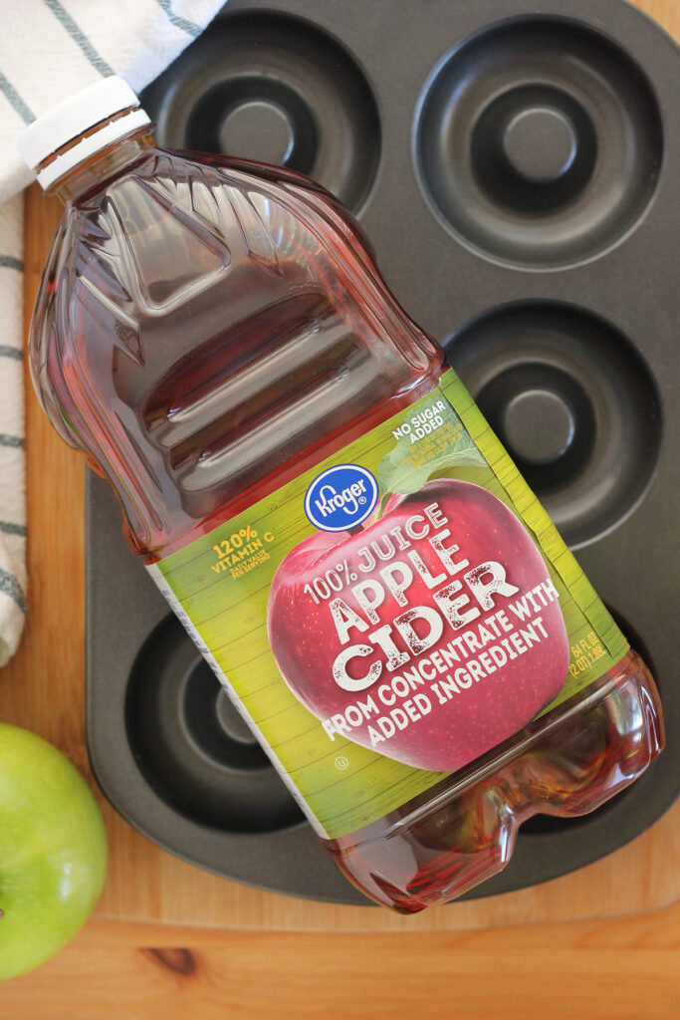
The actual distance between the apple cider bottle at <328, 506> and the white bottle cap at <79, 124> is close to 15 cm.
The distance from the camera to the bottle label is 41 cm.
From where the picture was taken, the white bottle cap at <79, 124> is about 41 cm away.
